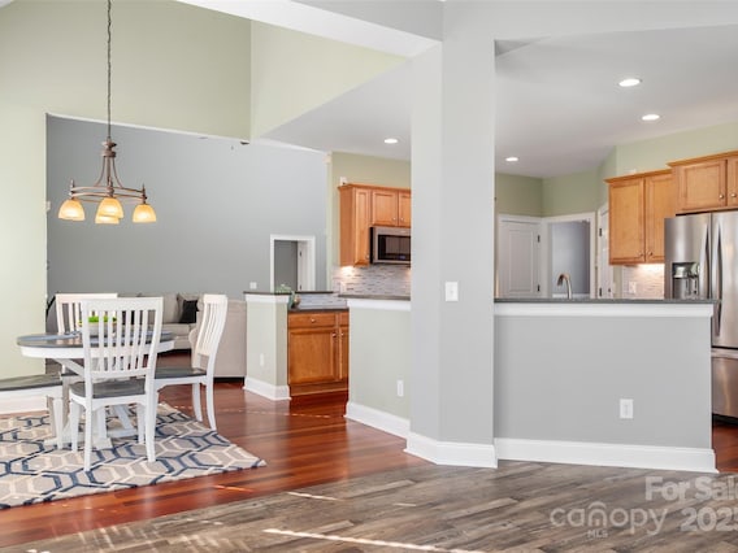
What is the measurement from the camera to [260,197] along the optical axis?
438 inches

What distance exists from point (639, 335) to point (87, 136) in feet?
29.3

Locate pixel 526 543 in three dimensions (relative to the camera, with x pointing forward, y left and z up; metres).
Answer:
(2.52, -0.67, -1.13)

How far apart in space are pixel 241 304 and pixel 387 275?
1.87 metres

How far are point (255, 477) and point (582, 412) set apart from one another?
6.59ft

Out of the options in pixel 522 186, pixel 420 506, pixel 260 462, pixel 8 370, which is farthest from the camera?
pixel 522 186

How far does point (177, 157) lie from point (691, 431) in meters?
9.00

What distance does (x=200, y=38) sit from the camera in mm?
6425

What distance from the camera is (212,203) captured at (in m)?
10.6

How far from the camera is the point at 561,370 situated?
3.70 meters

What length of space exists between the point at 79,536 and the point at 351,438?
2042mm

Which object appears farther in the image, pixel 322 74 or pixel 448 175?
pixel 322 74

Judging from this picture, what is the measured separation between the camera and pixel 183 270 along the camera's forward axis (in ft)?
34.0

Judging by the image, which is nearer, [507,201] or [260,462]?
[260,462]

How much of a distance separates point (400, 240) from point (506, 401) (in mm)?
3598

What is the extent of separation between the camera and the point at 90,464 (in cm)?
346

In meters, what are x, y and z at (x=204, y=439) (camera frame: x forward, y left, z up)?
(4.14, 1.15, -1.14)

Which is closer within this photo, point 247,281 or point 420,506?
point 420,506

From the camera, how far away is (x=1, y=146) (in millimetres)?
5058

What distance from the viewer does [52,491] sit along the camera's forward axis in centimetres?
308

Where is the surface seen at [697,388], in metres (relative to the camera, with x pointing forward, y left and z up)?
(3.55, -1.95, -0.67)

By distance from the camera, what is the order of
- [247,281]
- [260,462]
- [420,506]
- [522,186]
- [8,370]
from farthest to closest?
[247,281]
[522,186]
[8,370]
[260,462]
[420,506]

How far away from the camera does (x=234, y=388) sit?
20.5ft
